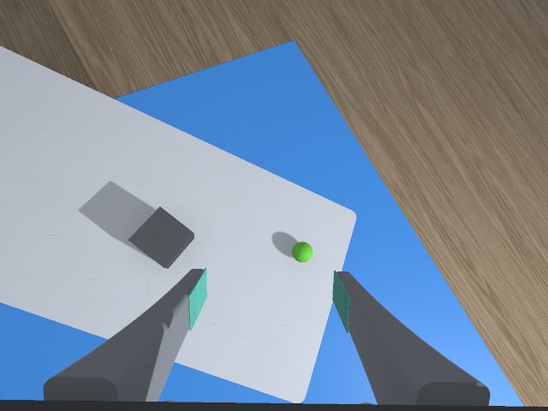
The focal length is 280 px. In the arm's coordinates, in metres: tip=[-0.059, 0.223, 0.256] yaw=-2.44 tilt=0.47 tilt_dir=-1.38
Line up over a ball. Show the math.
Ball: pixel (302, 252)
Spot straight below the gripper: (222, 277)
Gap right in the picture ≈ 0.100 m
Gap up in the picture ≈ 0.035 m
Picture right, in the arm's axes = (cos(yaw), sin(yaw)) = (cos(-2.44), sin(-2.44)) = (-0.764, -0.645)
Picture up, in the arm's axes = (-sin(yaw), cos(yaw)) = (0.645, -0.764)
Move = gap right * picture right + gap up * picture up = 0.100 * (-0.764, -0.645) + 0.035 * (0.645, -0.764) = (-0.054, -0.091) m
Target = tip + move = (-0.059, 0.223) + (-0.054, -0.091) = (-0.113, 0.132) m
Length of the move = sqrt((-0.054)^2 + (-0.091)^2) = 0.106 m
Already lined up (within 0.02 m)? 0.106 >= 0.02, so no
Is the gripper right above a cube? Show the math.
Cube: pixel (163, 238)
Spot straight below the gripper: (222, 277)
Gap right in the picture ≈ -0.072 m
Gap up in the picture ≈ 0.041 m
Picture right, in the arm's axes = (cos(yaw), sin(yaw)) = (cos(-2.44), sin(-2.44)) = (-0.764, -0.645)
Picture up, in the arm's axes = (-sin(yaw), cos(yaw)) = (0.645, -0.764)
Move = gap right * picture right + gap up * picture up = -0.072 * (-0.764, -0.645) + 0.041 * (0.645, -0.764) = (0.081, 0.015) m
Target = tip + move = (-0.059, 0.223) + (0.081, 0.015) = (0.022, 0.238) m
Length of the move = sqrt(0.081^2 + 0.015^2) = 0.082 m
Lined up (within 0.02 m)? 0.082 >= 0.02, so no
